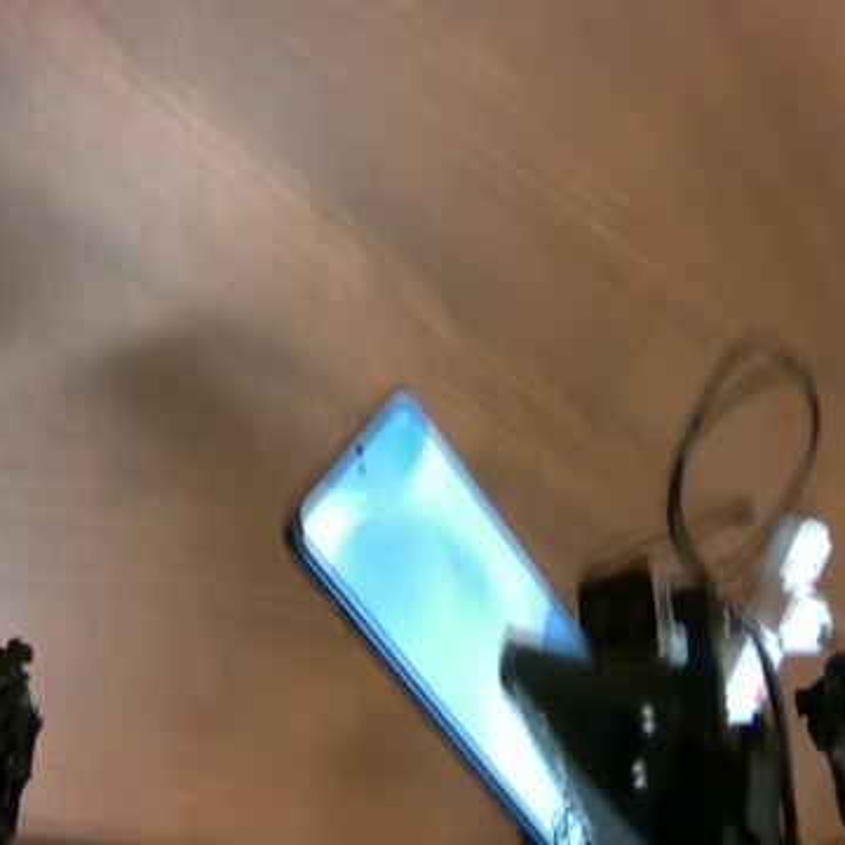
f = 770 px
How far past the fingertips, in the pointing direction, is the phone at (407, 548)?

around 12.9 cm

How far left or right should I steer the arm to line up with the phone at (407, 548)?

right by 0.1 cm

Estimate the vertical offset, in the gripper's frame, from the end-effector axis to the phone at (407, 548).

down by 6.9 cm

